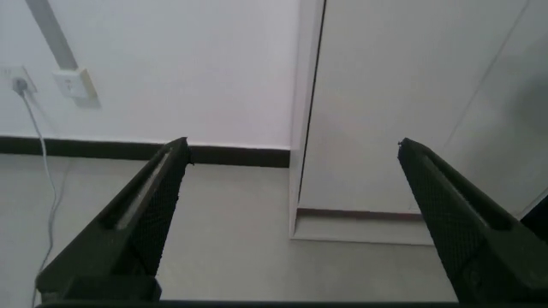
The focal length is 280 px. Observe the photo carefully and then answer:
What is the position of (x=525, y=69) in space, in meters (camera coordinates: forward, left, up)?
(0.334, -0.314, 0.110)

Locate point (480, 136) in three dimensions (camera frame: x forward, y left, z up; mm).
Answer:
(403, -310, 33)

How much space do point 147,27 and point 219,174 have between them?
1.191 feet

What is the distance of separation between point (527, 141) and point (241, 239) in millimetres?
527

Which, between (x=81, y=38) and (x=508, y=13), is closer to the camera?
(x=508, y=13)

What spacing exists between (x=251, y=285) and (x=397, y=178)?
0.34m

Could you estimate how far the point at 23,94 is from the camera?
2.044 feet

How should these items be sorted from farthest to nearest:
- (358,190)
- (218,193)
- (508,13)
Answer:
(218,193)
(358,190)
(508,13)

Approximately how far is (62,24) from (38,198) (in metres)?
0.41

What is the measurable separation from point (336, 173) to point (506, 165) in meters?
0.27

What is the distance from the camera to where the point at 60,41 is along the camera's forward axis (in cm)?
54.7

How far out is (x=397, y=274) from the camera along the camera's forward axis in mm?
553

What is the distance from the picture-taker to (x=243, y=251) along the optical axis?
57.9 centimetres

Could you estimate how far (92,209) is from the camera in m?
0.64

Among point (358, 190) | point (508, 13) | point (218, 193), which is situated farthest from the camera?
point (218, 193)

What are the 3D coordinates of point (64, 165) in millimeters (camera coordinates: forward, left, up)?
(724, 544, -17)

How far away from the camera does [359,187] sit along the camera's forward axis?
0.49 meters

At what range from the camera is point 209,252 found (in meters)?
0.57

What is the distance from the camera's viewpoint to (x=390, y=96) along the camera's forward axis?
0.36 m

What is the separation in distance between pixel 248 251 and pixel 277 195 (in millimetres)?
156

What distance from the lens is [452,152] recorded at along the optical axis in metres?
0.42

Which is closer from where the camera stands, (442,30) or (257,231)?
(442,30)
